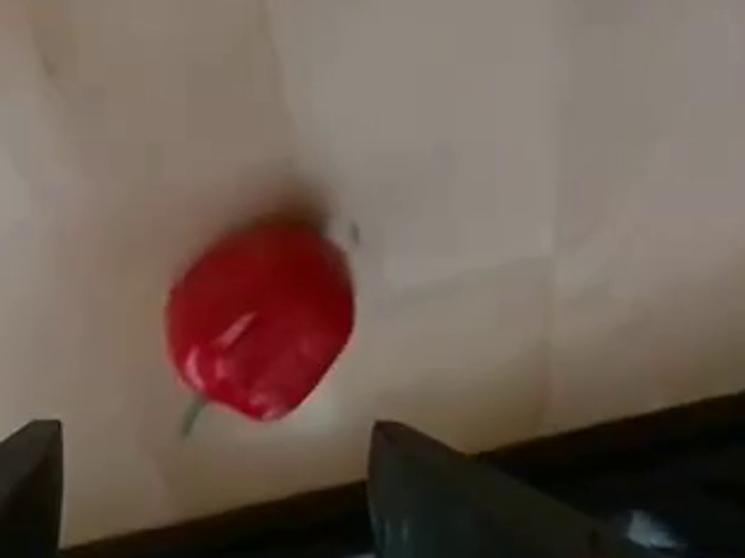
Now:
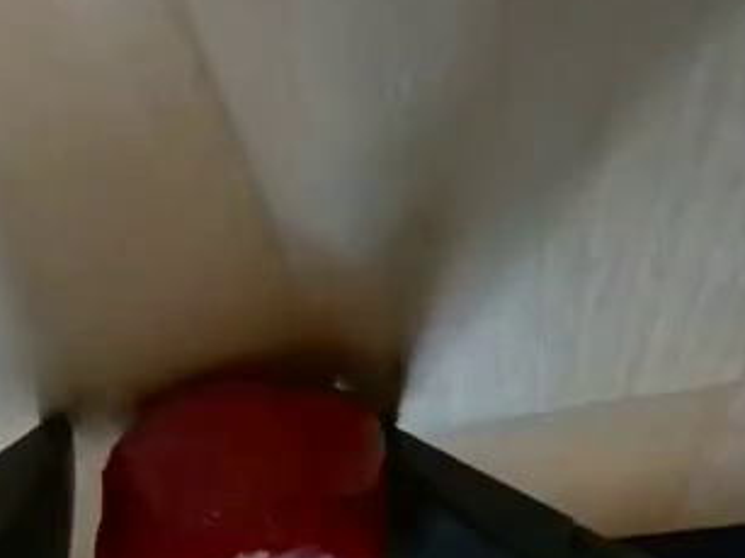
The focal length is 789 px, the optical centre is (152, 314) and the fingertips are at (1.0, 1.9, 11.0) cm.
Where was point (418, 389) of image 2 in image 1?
[368, 252]
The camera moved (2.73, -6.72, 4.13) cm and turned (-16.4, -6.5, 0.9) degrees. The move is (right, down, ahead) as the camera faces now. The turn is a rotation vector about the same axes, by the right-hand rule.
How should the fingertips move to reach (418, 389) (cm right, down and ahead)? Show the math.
Same point in image 1: (368, 252)
Lens distortion: small
Corrected for the turn = (368, 252) rotated by (16.4, 6.5, -0.9) degrees = (484, 0)
Parallax in y = 0 − 389 = -389 px
Pixels from centre = 0 − 314 = -314 px
Depth = (focal length × move down − pixels from centre × move ahead) / parallax = (789 × (-6.72) − (-314) × 4.13) / (-389) = (-5302.08 − (-1296.82)) / (-389) = -4005.26 / (-389) = 10.3 cm
Right of the camera = (x − centre x) × depth / focal length = (418 − 152) × 10.3 / 789 = 3.5 cm
Down from the camera = (y − centre y) × depth / focal length = (389 − 314) × 10.3 / 789 = 1.0 cm
Offset = (right, down, depth) − fingertips = (3.5, 1.0, 10.3) − (1.0, 1.9, 11.0) = (2.5, -0.9, -0.7) cm
Between the fingers? maybe
